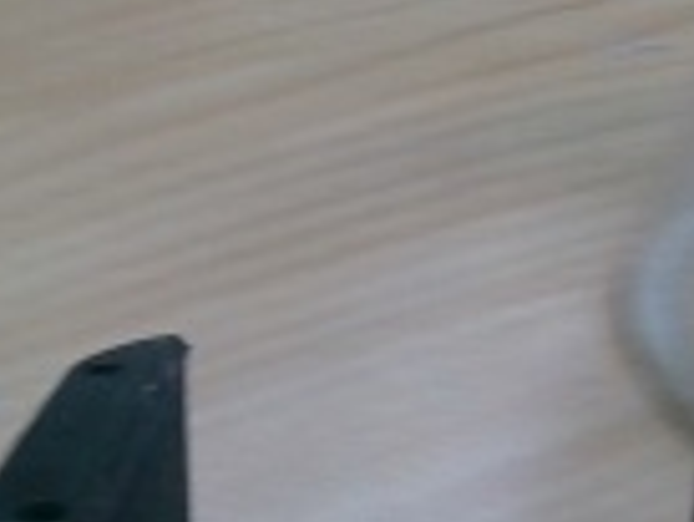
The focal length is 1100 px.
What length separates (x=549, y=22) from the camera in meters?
0.247

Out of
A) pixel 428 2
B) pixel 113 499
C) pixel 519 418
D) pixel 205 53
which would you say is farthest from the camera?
pixel 428 2

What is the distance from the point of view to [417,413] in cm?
16.5

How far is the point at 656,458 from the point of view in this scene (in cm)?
16.3

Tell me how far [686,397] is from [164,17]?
131mm

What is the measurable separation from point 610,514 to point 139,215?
3.63 inches

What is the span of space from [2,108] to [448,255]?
0.087m

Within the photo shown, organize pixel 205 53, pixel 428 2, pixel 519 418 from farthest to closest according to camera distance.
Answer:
pixel 428 2 → pixel 205 53 → pixel 519 418

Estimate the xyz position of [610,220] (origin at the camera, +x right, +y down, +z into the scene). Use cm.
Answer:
(4.8, -0.7, 20.1)

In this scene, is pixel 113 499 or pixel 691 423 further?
pixel 691 423

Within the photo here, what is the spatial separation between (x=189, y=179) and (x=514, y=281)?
6.0 centimetres

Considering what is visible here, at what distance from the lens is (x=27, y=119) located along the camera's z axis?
206 mm

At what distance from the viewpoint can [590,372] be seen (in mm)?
175

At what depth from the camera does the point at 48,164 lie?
0.648ft

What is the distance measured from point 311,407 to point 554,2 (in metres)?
0.130

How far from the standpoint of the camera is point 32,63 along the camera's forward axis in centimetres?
21.8

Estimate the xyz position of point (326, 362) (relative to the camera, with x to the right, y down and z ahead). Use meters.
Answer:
(-0.003, 0.016, 0.171)

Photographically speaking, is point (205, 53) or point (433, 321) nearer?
point (433, 321)

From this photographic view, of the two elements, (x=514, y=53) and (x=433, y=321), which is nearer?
(x=433, y=321)

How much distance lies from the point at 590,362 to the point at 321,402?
0.044 m

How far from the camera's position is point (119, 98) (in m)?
0.213

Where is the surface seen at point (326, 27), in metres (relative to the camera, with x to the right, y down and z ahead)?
(-0.004, -0.048, 0.236)

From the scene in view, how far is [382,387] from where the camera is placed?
168 mm
